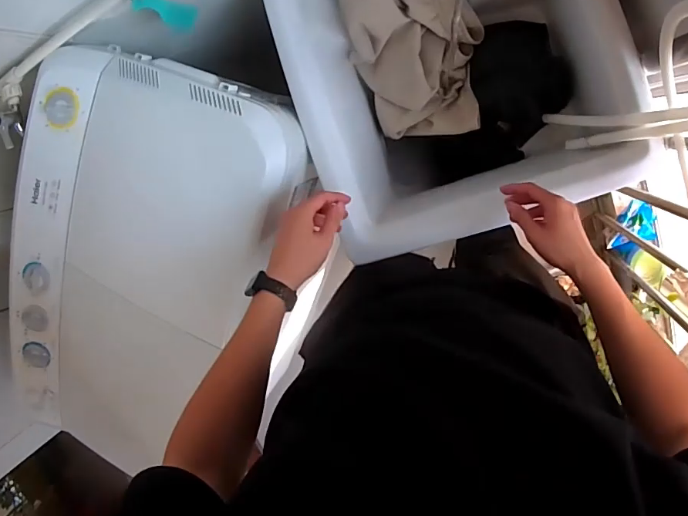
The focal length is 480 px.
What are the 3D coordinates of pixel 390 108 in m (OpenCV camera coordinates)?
(0.084, -0.276, 0.848)

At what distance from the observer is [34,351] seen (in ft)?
2.643

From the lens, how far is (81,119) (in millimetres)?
672

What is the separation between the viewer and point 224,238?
26.72 inches

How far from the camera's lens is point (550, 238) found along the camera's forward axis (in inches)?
20.59

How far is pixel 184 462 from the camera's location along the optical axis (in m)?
0.434

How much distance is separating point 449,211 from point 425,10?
0.361m

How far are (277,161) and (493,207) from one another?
0.333 m

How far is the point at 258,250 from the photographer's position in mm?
672

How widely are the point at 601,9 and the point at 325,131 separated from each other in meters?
0.466

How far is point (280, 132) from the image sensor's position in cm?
63.4

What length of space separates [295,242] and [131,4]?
16.72 inches

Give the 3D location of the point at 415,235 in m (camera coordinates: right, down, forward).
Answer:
(0.110, -0.034, 0.719)

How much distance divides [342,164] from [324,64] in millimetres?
177

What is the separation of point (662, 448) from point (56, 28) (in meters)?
0.973

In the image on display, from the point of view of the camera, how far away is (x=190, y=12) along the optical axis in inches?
27.43

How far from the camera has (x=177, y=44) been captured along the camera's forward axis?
851 millimetres

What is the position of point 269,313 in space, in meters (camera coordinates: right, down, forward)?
(-0.083, 0.062, 0.522)
